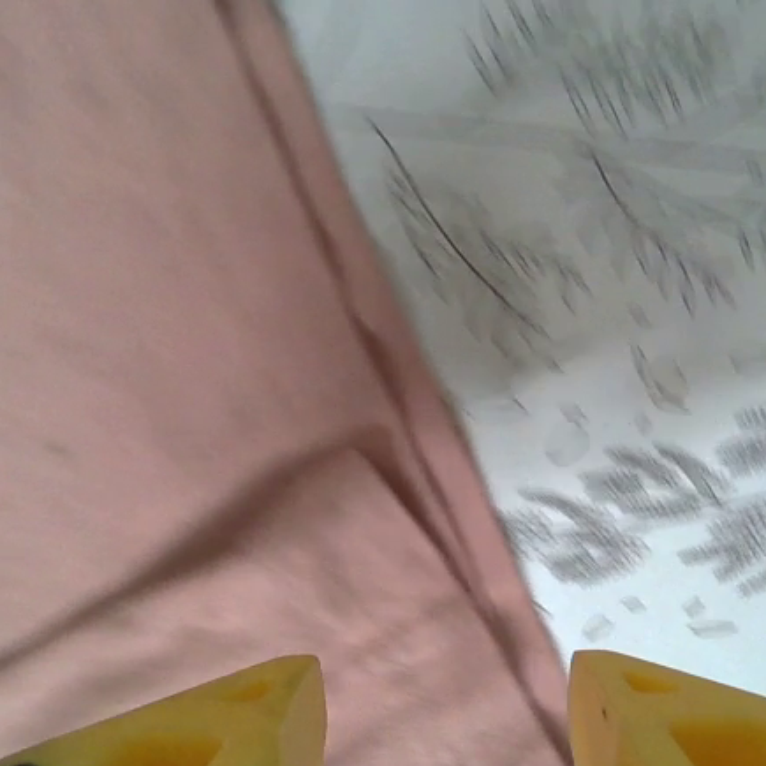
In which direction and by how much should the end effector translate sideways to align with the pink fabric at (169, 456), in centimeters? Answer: From here, 5.6 cm to the left.
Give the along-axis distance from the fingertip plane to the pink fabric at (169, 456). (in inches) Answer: The pink fabric at (169, 456): 2.2 in.
